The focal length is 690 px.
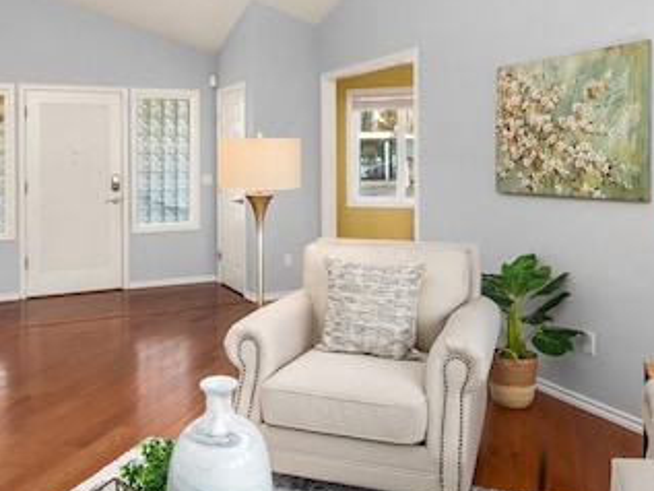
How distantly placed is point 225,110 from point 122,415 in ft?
12.7

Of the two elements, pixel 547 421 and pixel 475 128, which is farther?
pixel 475 128

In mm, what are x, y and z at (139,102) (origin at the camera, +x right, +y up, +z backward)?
(-1836, 1405, -6651)

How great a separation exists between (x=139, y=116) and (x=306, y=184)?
6.31ft

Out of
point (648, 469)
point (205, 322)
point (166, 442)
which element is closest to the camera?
point (166, 442)

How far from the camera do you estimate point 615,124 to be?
3257mm

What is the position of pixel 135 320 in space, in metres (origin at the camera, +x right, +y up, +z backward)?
(-1.53, -0.59, -5.44)

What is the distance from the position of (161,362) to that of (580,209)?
103 inches

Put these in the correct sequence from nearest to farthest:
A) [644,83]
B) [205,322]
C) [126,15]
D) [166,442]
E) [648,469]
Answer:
[166,442] → [648,469] → [644,83] → [205,322] → [126,15]

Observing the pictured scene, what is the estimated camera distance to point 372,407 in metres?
2.30

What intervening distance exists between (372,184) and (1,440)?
17.3 ft

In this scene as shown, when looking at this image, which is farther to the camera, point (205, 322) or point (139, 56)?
point (139, 56)

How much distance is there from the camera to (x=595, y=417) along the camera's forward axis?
3463mm

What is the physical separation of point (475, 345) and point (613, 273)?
1457 millimetres

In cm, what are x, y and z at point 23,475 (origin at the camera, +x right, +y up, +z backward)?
(-120, -91, -271)

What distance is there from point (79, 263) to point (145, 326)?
1735 millimetres

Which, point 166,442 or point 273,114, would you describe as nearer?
point 166,442

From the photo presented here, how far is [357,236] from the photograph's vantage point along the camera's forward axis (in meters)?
7.64

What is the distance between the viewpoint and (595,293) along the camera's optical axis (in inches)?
137

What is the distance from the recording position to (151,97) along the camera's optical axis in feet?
22.0

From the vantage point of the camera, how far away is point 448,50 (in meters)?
4.26

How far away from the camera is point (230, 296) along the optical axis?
6.45 m

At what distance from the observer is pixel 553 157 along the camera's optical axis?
3582 millimetres
